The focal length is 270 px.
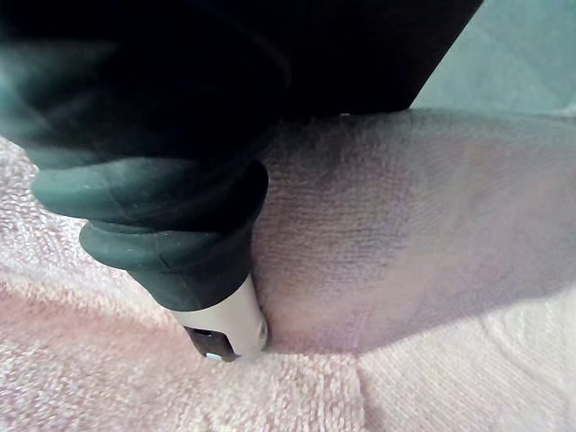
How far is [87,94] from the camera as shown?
0.127 ft

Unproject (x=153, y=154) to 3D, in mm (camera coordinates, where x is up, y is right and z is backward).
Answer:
(14, -24, -51)

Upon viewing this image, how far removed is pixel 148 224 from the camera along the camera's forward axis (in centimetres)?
6.4

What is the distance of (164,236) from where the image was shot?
2.49 inches

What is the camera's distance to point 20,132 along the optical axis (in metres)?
0.042

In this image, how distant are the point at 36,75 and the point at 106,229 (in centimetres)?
3.6

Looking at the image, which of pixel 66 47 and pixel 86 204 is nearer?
pixel 66 47

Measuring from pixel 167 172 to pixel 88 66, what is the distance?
22 mm

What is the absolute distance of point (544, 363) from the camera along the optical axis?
140 millimetres

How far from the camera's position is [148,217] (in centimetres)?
6.3

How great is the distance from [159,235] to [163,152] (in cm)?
2.1

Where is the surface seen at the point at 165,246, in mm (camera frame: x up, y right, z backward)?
(-5, -27, -63)

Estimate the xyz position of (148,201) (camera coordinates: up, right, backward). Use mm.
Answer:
(6, -30, -60)

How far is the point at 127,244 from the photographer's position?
2.49 inches

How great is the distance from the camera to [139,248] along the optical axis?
0.207 feet

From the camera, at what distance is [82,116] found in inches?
1.60
